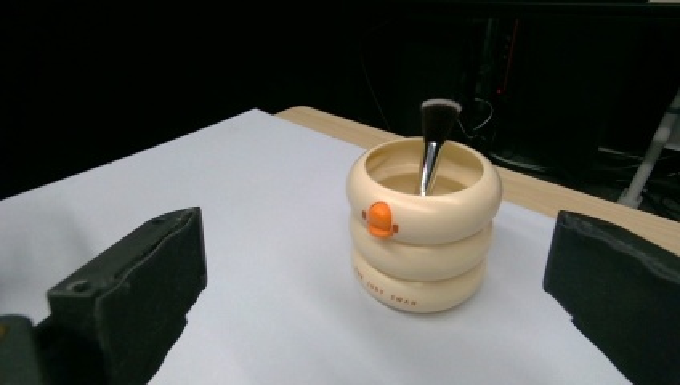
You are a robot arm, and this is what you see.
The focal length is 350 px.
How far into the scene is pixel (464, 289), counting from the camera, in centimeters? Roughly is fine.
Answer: About 24cm
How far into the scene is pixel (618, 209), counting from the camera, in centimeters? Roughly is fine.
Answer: About 36cm
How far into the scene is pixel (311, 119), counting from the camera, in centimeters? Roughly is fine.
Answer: About 62cm
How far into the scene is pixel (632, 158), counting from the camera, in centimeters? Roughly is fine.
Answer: About 153cm
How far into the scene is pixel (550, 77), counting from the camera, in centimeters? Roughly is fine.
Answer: About 134cm
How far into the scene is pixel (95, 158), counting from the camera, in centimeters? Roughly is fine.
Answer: About 90cm
